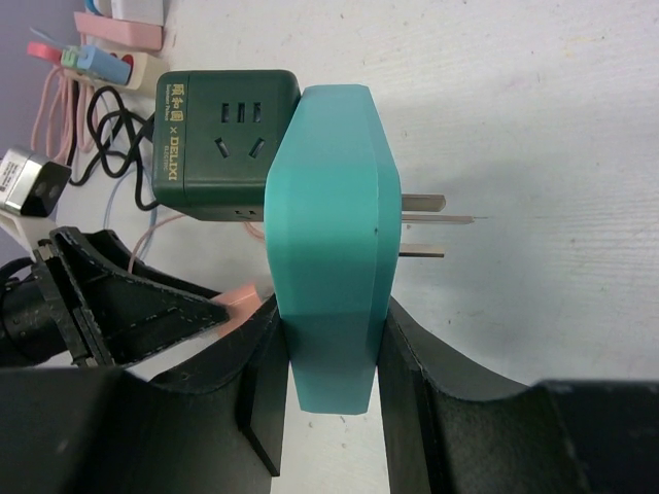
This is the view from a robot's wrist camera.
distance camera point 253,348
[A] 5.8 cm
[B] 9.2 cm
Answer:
[B] 9.2 cm
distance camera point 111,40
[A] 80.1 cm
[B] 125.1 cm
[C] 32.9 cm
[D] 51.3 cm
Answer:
[D] 51.3 cm
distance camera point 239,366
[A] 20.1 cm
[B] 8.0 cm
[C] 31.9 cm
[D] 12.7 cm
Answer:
[B] 8.0 cm
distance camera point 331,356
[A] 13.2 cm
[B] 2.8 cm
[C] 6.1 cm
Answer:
[A] 13.2 cm
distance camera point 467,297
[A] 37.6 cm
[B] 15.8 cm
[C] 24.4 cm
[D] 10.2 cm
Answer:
[C] 24.4 cm
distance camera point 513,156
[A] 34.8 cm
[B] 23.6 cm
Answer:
[B] 23.6 cm
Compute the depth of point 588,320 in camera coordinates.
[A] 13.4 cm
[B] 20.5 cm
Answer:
[B] 20.5 cm
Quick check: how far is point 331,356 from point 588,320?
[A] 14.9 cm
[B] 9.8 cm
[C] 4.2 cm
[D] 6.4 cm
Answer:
[A] 14.9 cm
